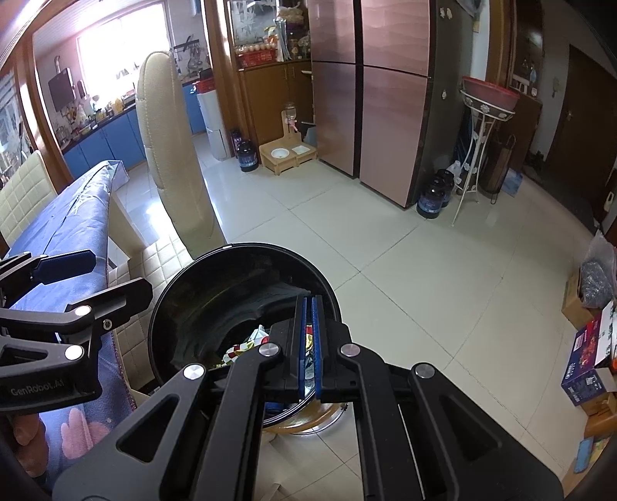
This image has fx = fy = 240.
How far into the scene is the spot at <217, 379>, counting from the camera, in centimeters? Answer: 6.9 cm
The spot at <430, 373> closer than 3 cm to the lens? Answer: no
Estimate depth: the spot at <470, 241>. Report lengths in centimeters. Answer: 114.3 cm
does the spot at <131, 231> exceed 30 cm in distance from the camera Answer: yes
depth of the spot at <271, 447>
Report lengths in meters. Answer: 0.607 m
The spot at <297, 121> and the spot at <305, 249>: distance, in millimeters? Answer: 1138 mm
